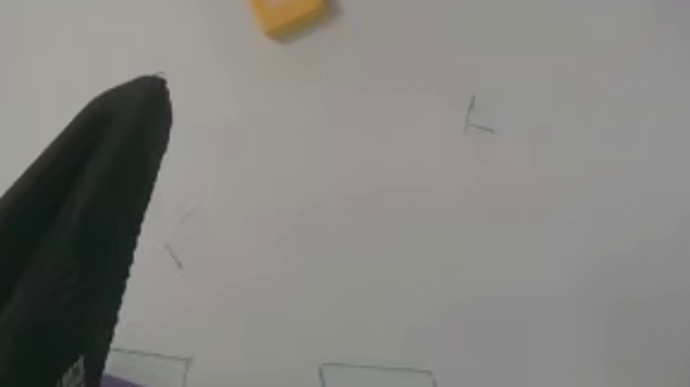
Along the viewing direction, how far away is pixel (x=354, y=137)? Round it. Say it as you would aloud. Thirty-four centimetres.
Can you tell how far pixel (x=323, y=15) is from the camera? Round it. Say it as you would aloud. Thirty-five centimetres.
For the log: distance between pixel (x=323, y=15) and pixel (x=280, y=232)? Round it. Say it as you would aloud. Ten centimetres.
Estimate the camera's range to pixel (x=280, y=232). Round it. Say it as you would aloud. Thirty-five centimetres.
